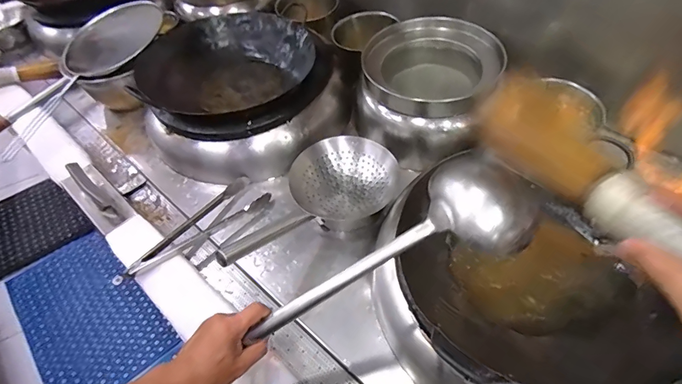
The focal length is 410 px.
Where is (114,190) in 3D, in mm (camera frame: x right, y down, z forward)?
(-551, -3, 999)

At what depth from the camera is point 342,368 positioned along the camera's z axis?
2.359 feet

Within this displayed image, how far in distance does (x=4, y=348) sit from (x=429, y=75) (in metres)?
1.899

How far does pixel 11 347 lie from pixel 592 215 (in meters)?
2.073

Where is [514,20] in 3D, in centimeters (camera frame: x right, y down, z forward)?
(46.4, -45.8, 109.8)

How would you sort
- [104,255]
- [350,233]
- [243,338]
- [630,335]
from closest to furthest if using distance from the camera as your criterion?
[243,338] → [630,335] → [350,233] → [104,255]

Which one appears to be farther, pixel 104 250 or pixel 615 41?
pixel 104 250

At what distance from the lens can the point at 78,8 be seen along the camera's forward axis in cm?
140.7

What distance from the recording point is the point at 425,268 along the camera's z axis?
654 mm

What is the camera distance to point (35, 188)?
2117 mm

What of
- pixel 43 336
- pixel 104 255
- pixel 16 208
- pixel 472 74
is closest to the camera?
pixel 472 74

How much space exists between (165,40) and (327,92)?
47.7cm

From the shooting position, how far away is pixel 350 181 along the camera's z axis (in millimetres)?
939

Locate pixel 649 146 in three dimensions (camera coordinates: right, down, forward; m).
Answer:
(0.527, -0.078, 0.701)

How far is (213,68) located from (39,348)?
1368mm

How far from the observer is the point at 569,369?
608 millimetres

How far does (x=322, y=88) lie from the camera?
102.2 cm

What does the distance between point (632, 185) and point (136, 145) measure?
3.664 feet

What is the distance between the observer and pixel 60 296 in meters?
1.760

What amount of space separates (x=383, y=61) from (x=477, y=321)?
2.136ft

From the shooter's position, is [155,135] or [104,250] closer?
[155,135]

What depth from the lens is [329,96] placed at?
1040 millimetres

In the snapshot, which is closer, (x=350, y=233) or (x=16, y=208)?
(x=350, y=233)
